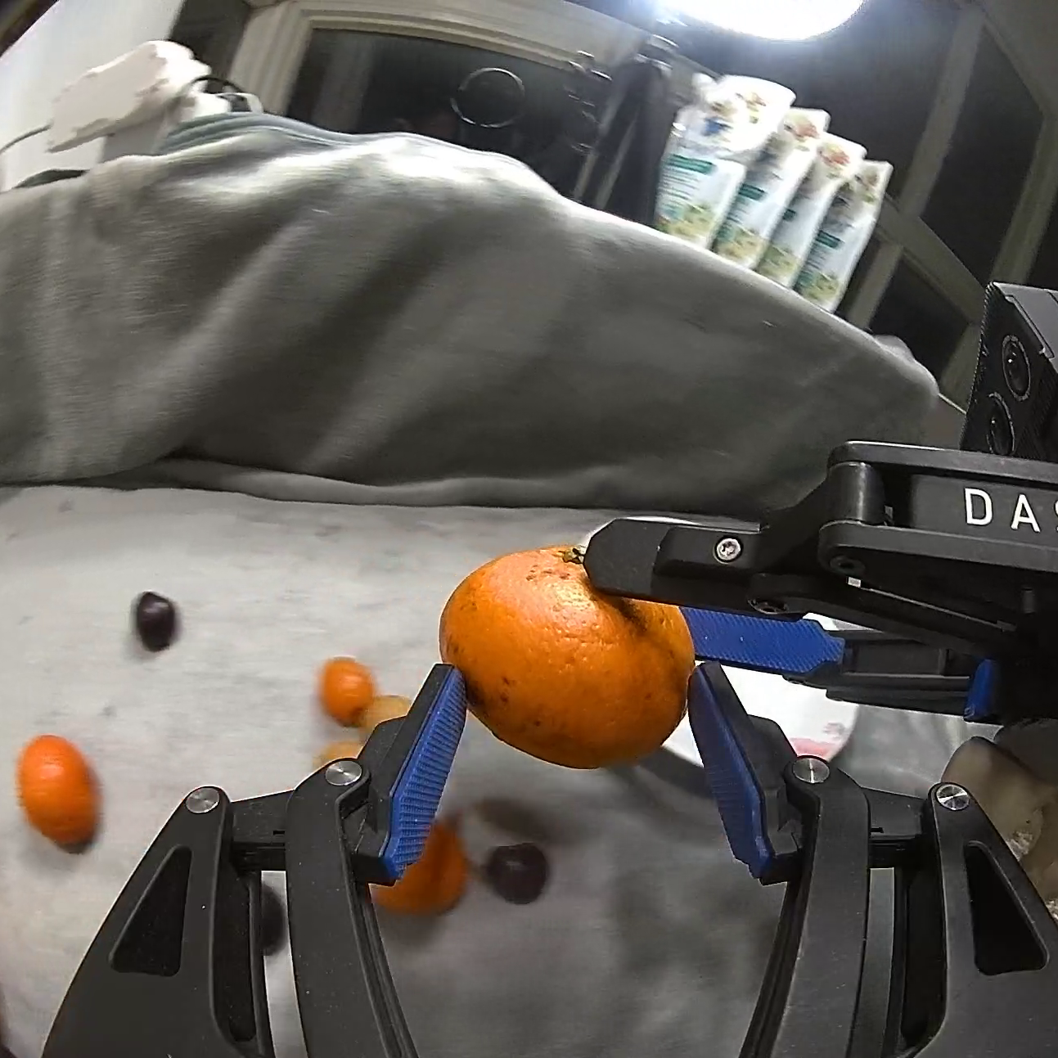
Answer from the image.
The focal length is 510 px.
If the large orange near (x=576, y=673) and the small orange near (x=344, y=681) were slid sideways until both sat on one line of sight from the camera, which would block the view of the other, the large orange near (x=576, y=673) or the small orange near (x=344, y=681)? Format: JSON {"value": "the large orange"}
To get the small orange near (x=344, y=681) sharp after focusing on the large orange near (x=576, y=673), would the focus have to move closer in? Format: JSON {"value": "no"}
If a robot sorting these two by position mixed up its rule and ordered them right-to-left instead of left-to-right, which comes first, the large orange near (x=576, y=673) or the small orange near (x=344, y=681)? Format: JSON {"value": "the large orange"}
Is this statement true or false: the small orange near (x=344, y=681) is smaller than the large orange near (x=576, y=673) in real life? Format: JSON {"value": "true"}
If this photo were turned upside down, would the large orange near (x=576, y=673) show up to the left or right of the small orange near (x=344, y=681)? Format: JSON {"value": "left"}
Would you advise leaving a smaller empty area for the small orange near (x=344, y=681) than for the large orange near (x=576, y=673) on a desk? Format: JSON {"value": "yes"}
